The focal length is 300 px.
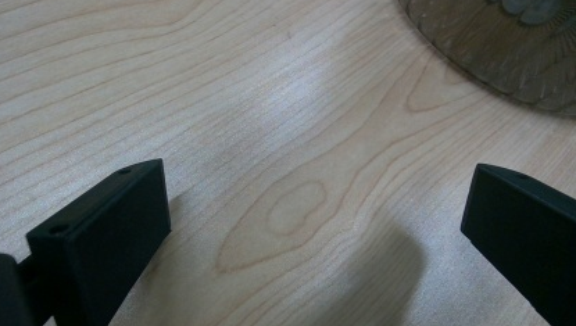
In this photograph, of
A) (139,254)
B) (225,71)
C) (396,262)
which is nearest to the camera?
(139,254)

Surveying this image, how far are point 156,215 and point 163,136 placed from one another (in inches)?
1.57

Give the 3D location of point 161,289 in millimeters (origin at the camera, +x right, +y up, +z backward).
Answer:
(-37, -37, -88)

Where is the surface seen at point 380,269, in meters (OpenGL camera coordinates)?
(0.031, -0.035, -0.099)

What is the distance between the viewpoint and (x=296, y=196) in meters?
0.106

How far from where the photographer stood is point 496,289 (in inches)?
4.01

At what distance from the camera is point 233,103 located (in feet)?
0.385

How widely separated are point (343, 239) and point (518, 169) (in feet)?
0.273

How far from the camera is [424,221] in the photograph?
0.108 meters

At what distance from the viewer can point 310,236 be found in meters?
0.100

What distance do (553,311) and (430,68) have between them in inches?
4.25

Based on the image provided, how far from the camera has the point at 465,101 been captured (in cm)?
13.5

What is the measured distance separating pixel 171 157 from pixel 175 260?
35 mm

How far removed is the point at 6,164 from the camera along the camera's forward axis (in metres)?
0.096

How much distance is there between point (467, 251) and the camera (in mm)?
106

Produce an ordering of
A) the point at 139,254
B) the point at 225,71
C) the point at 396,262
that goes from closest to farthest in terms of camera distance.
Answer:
1. the point at 139,254
2. the point at 396,262
3. the point at 225,71

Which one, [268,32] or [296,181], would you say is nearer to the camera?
[296,181]

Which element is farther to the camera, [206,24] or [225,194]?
[206,24]

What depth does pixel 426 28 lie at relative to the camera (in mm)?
144

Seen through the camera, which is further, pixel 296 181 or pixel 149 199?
pixel 296 181

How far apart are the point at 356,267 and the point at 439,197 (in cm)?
4.3

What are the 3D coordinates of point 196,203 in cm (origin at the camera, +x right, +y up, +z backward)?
(-3.0, -1.3, -10.0)

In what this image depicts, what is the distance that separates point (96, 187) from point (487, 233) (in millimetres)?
99
